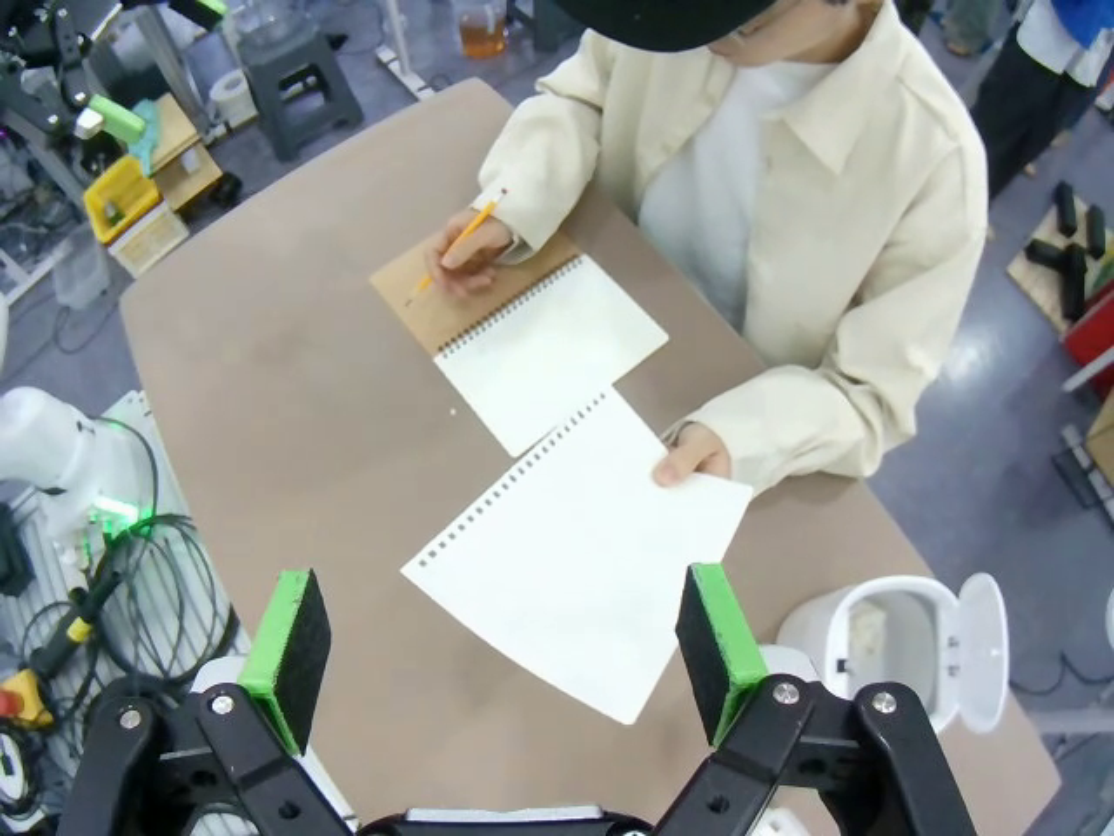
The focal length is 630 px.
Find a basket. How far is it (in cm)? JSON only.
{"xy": [161, 230], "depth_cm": 167.0}
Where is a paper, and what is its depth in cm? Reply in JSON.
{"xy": [575, 331], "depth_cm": 66.0}
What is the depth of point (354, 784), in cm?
50.8
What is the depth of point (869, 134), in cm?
43.3
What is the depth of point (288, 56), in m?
1.605
